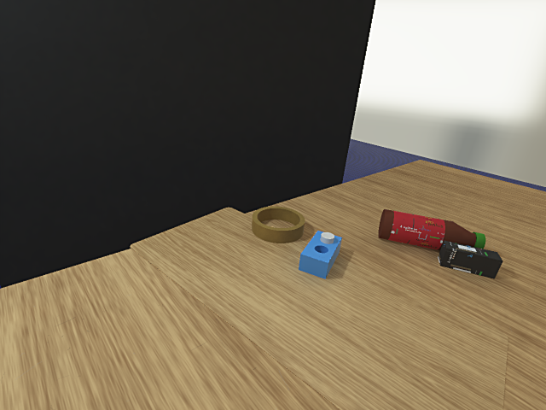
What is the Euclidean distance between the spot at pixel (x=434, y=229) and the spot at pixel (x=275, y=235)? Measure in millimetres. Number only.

261

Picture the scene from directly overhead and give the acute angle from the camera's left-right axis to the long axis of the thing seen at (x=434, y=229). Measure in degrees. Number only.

17

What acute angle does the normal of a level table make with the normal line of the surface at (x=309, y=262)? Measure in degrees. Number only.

90

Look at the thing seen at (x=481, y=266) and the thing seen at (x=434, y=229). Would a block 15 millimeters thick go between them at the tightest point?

no

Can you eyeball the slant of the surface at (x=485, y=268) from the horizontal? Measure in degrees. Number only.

90

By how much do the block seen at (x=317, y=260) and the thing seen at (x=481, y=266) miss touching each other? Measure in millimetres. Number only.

156

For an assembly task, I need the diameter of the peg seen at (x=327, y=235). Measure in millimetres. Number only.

20

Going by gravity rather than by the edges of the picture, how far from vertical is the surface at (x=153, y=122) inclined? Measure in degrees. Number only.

0

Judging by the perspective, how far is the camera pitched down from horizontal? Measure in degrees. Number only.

24

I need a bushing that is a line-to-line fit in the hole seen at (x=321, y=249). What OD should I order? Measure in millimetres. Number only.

20

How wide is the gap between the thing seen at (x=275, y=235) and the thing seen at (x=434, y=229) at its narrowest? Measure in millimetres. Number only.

131

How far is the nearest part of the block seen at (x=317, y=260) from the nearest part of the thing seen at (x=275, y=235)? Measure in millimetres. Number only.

30

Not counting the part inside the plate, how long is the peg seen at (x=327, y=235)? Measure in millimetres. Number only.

9

